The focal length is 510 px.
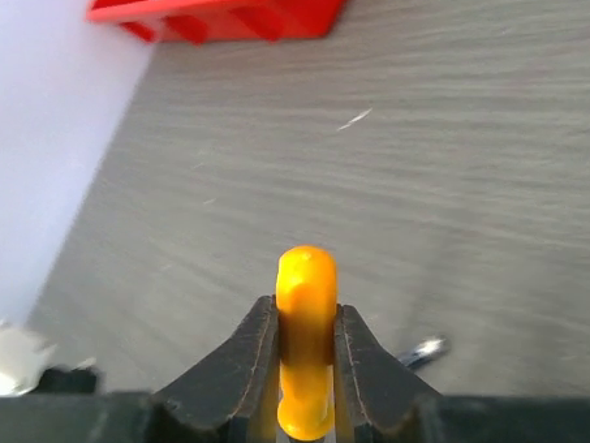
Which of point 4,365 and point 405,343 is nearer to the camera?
point 4,365

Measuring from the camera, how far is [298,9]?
395mm

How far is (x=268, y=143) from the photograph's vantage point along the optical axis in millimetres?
422

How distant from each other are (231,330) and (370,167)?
0.15m

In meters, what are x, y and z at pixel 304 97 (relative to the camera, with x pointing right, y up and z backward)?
(0.008, 0.099, -0.412)

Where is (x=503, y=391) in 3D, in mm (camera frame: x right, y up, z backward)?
(94, -76, -221)

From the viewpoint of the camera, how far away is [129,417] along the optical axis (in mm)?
36

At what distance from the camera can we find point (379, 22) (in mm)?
382

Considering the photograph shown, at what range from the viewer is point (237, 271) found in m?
0.39

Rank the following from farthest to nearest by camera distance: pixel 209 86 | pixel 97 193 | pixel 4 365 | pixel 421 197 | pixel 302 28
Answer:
1. pixel 97 193
2. pixel 209 86
3. pixel 302 28
4. pixel 421 197
5. pixel 4 365

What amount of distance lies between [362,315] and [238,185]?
0.602ft

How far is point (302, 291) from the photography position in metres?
0.12

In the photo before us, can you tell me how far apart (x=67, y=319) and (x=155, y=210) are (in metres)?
0.17

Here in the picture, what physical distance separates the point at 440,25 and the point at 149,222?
1.077 ft

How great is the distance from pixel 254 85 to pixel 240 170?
89mm

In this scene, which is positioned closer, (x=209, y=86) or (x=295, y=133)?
(x=295, y=133)

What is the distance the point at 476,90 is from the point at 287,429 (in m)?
0.23

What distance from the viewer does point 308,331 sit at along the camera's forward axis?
0.13 meters

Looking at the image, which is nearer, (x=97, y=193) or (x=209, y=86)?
(x=209, y=86)

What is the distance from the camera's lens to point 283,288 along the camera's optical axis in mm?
126

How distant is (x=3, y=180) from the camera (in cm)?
66.8

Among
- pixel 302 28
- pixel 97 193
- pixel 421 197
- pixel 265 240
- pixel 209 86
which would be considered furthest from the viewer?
pixel 97 193

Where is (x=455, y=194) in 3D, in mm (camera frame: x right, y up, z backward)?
(89, 15, -279)
